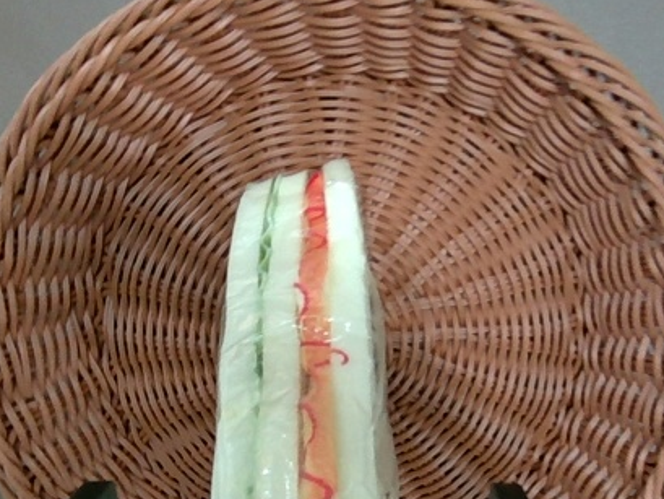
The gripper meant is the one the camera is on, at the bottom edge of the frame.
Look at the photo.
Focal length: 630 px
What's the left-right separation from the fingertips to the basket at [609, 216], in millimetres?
right 115

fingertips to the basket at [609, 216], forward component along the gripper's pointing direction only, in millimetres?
101

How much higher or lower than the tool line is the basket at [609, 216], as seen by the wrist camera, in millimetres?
up 66

